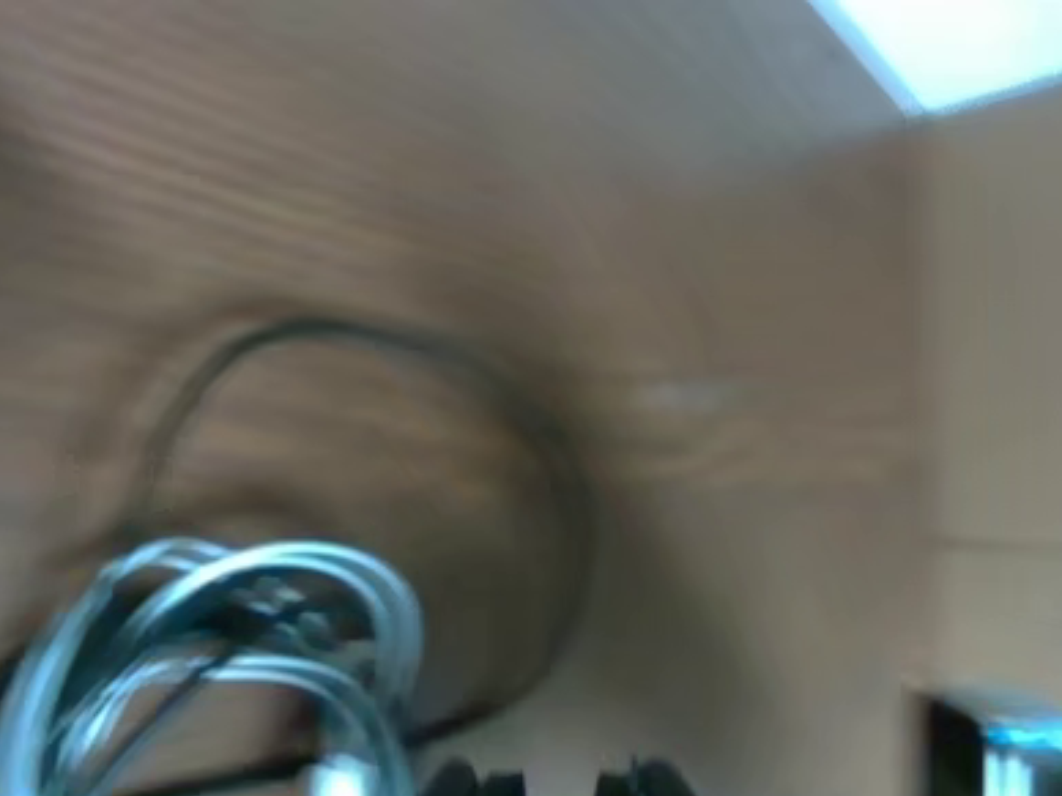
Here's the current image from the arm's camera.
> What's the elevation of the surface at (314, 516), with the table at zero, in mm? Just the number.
0
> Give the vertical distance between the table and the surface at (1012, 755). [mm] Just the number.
179
